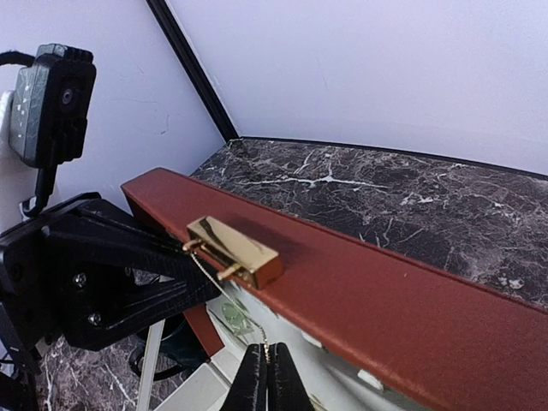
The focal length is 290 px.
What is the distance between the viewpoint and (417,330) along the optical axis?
0.148ft

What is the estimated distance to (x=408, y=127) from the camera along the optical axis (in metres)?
0.42

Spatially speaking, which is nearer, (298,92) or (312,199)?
(312,199)

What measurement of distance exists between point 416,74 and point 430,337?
40.9 centimetres

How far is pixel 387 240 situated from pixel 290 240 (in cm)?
27.7

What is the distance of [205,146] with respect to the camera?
2.472 ft

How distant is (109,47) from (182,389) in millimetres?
659

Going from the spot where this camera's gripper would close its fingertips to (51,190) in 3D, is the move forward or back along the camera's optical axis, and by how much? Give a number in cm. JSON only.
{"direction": "forward", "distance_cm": 2.3}

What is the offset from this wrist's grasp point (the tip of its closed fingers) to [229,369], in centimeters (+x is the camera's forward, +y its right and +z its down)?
(12.5, -3.1, 8.5)

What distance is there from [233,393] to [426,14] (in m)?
0.41

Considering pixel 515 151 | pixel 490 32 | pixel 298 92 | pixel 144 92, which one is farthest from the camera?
pixel 144 92

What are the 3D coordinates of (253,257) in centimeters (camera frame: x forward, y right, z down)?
(6.8, -0.3, 1.2)

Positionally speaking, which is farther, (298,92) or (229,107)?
(229,107)

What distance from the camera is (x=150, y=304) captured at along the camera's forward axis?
12.1 cm

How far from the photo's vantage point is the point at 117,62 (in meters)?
0.55

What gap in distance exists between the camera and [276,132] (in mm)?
658

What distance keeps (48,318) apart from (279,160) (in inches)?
19.28

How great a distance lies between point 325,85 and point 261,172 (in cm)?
19.9

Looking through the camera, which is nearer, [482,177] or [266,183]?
[482,177]

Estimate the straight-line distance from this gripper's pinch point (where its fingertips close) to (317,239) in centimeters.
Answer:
4.7

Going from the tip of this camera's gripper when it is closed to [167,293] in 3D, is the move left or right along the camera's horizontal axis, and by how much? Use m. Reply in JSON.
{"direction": "left", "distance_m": 0.045}

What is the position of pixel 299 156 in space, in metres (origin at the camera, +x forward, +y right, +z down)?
(0.539, 0.062, -0.093)

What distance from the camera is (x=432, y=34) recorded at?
288 millimetres

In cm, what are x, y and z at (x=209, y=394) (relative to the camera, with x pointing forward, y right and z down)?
(23.4, -5.3, 17.7)

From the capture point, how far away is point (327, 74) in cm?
45.1

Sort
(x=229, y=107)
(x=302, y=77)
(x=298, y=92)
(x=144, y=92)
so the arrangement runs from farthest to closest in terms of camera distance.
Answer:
(x=229, y=107), (x=144, y=92), (x=298, y=92), (x=302, y=77)

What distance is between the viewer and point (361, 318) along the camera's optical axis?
0.05 meters
